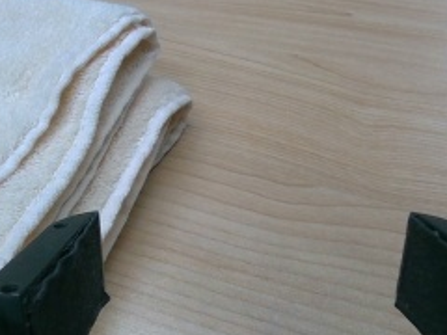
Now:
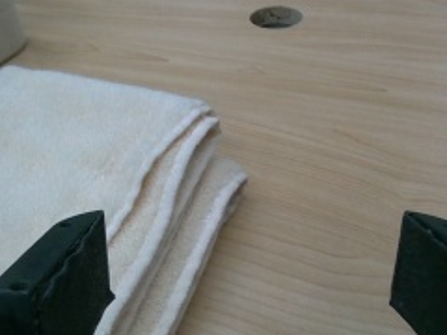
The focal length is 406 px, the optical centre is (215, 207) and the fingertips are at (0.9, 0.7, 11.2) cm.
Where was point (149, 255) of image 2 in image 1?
[66, 178]
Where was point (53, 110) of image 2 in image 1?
out of view
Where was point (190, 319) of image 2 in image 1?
[121, 254]
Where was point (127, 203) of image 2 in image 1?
[42, 121]
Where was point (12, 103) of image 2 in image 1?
out of view
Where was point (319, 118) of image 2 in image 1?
[277, 43]
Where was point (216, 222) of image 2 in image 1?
[151, 145]
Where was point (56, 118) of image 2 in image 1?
out of view
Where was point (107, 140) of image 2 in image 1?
[22, 52]
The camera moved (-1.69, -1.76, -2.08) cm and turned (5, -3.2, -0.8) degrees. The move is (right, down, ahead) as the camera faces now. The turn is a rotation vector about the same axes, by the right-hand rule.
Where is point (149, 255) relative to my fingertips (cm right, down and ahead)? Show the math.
In image 1: (66, 178)
Lens distortion: small
With the camera's turn undone = (66, 178) rotated by (-5, 3.2, 0.8) degrees = (92, 212)
Disparity in x = 92 - 149 = -57 px
Pixels from centre = 92 - 215 = -123 px
Depth = (focal length × move right - pixels from centre × move ahead) / disparity = (406 × (-1.69) - (-123) × (-2.08)) / (-57) = (-686.14 - 255.84) / (-57) = -941.98 / (-57) = 16.5 cm
Right of the camera = (x - centre x) × depth / focal length = (149 - 215) × 16.5 / 406 = -2.7 cm
Down from the camera = (y - centre y) × depth / focal length = (255 - 207) × 16.5 / 406 = 2.0 cm
From the fingertips = (right, down, depth) - fingertips = (-2.7, 2.0, 16.5) - (0.9, 0.7, 11.2) = (-3.6, 1.3, 5.3) cm
Would the fingertips close on that exact spot? no
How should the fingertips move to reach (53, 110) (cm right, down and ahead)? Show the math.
In image 1: out of view, so can't triangulate
Depth ≈ 21.0 cm
Right of the camera = (x - centre x) × depth / focal length = (53 - 215) × 21.0 / 406 = -8.4 cm
Down from the camera = (y - centre y) × depth / focal length = (110 - 207) × 21.0 / 406 = -5.0 cm
From the fingertips = (right, down, depth) - fingertips = (-8.4, -5.0, 21.0) - (0.9, 0.7, 11.2) = (-9.3, -5.7, 9.8) cm
Would the fingertips close on that exact spot? no
